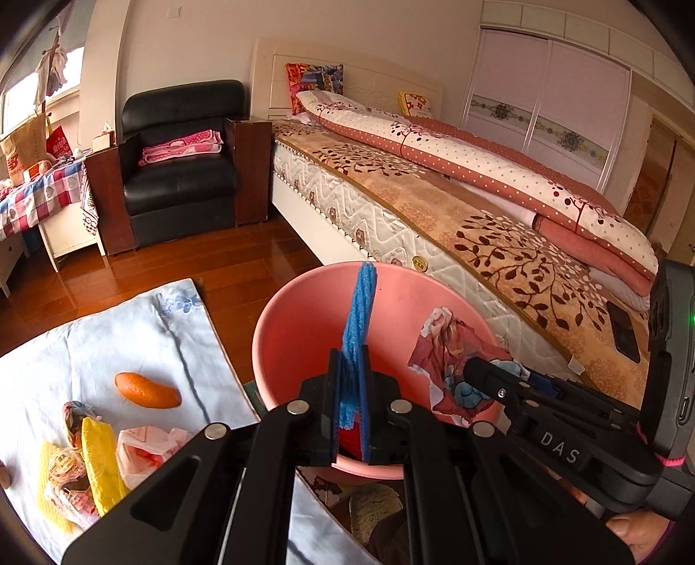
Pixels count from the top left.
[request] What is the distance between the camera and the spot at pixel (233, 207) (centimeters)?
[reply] 120.4cm.
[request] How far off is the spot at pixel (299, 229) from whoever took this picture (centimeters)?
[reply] 110.6cm.
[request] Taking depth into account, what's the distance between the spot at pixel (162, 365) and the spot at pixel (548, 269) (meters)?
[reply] 0.608m.
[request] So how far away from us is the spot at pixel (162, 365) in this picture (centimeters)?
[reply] 18.7cm.
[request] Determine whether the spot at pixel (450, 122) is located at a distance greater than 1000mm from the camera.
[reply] Yep.
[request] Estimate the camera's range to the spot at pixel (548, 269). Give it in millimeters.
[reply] 415mm.
